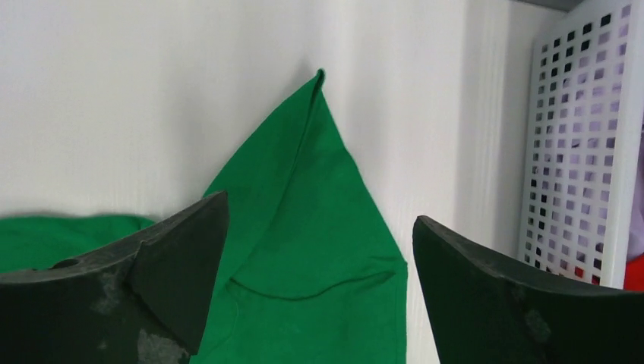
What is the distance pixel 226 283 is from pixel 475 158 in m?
0.23

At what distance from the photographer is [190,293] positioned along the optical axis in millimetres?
111

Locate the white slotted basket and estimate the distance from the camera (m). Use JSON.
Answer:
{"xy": [577, 152], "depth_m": 0.216}

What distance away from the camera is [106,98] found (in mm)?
208

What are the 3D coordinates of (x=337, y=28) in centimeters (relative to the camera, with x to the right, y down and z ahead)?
(1.0, -11.4, 24.0)

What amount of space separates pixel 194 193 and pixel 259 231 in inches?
2.09

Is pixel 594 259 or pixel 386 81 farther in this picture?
pixel 386 81

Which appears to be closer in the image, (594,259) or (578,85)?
(594,259)

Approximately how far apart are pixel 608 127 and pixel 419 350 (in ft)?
0.73

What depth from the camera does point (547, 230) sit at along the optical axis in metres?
0.24

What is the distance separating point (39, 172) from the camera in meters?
0.20

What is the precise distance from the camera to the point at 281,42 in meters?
0.23

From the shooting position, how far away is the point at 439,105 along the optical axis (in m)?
0.27

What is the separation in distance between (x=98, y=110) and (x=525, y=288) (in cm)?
24.3

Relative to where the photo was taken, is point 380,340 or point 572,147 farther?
point 380,340

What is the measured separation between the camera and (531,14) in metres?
0.28

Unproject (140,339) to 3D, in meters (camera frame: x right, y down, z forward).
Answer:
(-0.046, 0.039, 0.081)

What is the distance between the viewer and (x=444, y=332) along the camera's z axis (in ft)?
0.36
